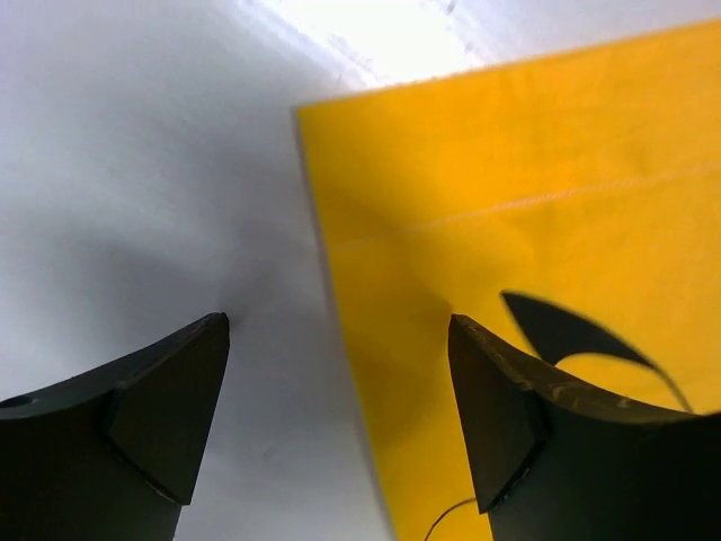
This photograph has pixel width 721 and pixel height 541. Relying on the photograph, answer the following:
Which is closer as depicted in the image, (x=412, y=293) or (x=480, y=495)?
(x=480, y=495)

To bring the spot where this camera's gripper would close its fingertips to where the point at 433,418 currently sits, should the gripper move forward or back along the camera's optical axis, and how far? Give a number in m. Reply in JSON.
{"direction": "forward", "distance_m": 0.027}

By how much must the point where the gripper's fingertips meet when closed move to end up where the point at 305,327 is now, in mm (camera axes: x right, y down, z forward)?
(-11, 2, 6)

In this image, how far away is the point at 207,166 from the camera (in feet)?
0.43

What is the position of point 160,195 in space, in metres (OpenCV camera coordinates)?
(-0.057, -0.024, 0.132)

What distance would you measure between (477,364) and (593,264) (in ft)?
0.24

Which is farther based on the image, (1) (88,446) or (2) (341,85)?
(2) (341,85)

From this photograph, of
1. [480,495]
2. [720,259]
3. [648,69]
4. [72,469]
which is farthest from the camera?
[720,259]

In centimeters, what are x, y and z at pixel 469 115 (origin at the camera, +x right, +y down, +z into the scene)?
(3.5, -4.7, 13.0)

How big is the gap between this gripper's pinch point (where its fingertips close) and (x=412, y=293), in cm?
2.8

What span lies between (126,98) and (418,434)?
156 mm

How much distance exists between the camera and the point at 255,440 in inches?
6.84

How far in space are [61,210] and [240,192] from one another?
2.11 inches

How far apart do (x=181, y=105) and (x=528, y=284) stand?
12.5 centimetres

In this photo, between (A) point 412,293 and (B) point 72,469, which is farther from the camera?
(A) point 412,293

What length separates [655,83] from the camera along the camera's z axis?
0.13m

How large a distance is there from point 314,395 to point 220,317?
0.165ft

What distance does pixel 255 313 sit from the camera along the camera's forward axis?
15.1 cm

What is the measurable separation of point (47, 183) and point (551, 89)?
0.493 ft

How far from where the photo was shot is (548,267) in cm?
15.4

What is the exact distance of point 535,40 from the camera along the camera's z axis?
124 mm

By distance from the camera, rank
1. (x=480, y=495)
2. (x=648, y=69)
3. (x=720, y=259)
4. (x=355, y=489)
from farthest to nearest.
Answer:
(x=355, y=489) > (x=720, y=259) > (x=648, y=69) > (x=480, y=495)

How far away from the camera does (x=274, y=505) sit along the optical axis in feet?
0.62

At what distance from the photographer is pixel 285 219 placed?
13.9 cm

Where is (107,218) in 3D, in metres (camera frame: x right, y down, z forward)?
(-0.074, -0.017, 0.133)

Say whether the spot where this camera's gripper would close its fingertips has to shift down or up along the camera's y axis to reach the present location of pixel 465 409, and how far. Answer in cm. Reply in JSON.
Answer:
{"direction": "down", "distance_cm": 2.1}

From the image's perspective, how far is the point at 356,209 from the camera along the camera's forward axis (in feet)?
0.45
